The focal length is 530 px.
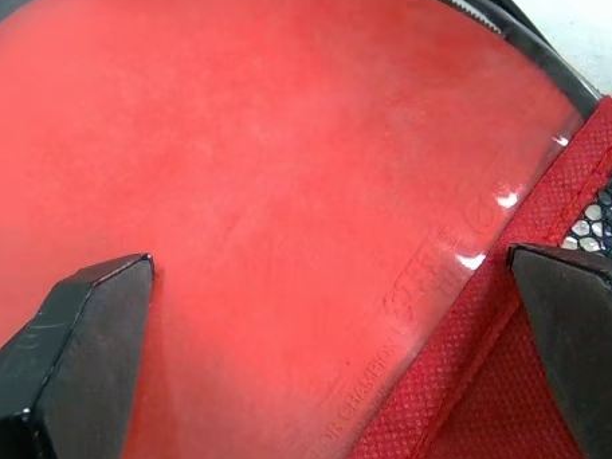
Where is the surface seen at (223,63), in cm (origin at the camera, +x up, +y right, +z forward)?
(4.2, -2.1, 13.1)

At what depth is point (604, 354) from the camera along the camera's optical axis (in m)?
0.078

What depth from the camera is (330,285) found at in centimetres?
10.9

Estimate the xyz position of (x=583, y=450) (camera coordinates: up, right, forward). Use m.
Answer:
(-0.033, 0.042, 0.083)

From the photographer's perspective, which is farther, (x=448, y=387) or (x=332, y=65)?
(x=332, y=65)

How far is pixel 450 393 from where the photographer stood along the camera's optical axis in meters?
0.100

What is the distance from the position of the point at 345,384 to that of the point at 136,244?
0.168 feet

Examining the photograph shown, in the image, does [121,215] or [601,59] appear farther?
[601,59]

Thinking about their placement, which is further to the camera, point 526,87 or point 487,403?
point 526,87

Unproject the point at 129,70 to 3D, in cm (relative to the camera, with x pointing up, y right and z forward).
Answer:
(4.0, -4.4, 12.8)

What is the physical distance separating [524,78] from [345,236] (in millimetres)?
64

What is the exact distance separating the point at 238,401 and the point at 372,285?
35mm

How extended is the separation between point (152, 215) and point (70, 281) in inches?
1.44

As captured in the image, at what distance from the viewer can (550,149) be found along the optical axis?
126 millimetres

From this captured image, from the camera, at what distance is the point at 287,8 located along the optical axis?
0.140 m

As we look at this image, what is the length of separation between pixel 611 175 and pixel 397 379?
65mm

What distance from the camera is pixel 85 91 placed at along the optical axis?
124 mm

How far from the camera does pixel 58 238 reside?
10.9 centimetres

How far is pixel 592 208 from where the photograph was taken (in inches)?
4.54

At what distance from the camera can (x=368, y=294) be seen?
0.109 metres

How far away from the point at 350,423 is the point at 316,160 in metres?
0.057
